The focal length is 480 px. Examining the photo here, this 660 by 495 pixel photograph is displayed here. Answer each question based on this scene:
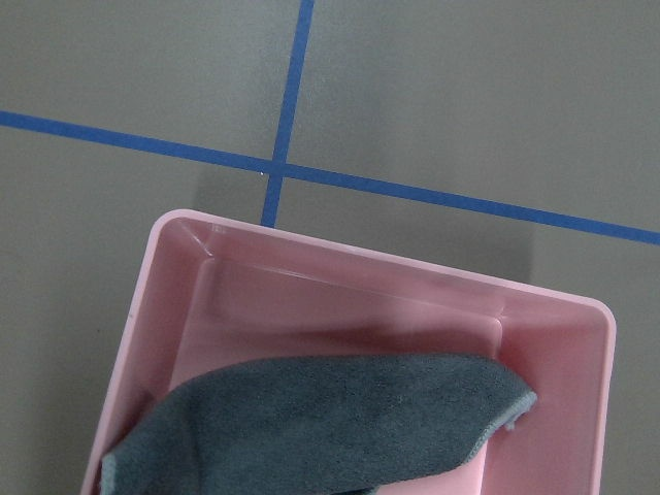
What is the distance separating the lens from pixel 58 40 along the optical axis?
0.340 m

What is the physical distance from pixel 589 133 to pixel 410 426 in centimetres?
27.2

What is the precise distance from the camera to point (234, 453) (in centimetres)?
30.4

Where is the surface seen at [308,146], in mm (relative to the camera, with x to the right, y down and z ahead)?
(-17, -74, 354)

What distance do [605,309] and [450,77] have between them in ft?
0.700

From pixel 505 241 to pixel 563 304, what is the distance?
0.107m

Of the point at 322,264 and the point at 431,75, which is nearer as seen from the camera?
the point at 322,264

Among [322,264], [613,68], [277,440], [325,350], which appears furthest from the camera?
[613,68]

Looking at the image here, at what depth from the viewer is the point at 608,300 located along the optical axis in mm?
369

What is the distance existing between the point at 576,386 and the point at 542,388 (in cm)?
3.3

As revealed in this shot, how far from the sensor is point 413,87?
1.219 ft

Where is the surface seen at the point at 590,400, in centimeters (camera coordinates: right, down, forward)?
(14.1, 8.4, 25.9)

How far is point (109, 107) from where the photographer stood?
339 millimetres

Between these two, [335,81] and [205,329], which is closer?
[205,329]

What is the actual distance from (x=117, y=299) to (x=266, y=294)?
100mm

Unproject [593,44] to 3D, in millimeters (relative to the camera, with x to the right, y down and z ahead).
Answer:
(220, -169, 398)

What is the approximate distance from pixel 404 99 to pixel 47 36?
0.865 feet

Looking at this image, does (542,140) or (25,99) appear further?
(542,140)

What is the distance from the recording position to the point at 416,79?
373mm

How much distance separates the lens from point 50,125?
0.331 m

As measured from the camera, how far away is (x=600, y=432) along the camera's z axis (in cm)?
24.8

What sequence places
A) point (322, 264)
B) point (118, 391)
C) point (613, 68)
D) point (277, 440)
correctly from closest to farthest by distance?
point (118, 391), point (322, 264), point (277, 440), point (613, 68)

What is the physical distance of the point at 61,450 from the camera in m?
0.306
